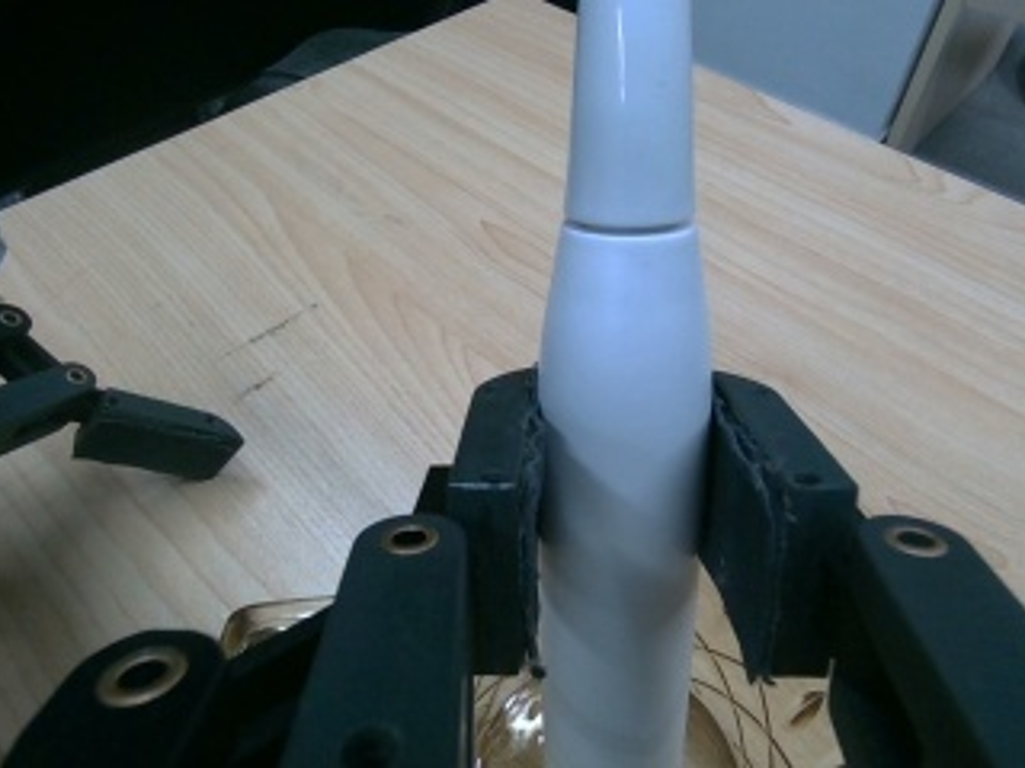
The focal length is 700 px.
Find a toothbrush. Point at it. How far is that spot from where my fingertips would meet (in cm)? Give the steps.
Where the fingertips would meet: at (613, 437), depth ≈ 11.2 cm
Toothbrush: at (623, 369), depth ≈ 8.5 cm
Ahead = object depth − fingertip depth = 8.5 − 11.2 = -2.7 cm
Right of the fingertips ≈ -0.1 cm
Down from the fingertips ≈ -1.0 cm
Distance = √(ahead² + right² + down²) = √((-2.7)² + (-0.1)² + (-1.0)²) = 2.9 cm
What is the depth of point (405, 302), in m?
0.27
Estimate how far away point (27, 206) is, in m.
0.30
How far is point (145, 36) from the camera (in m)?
1.25
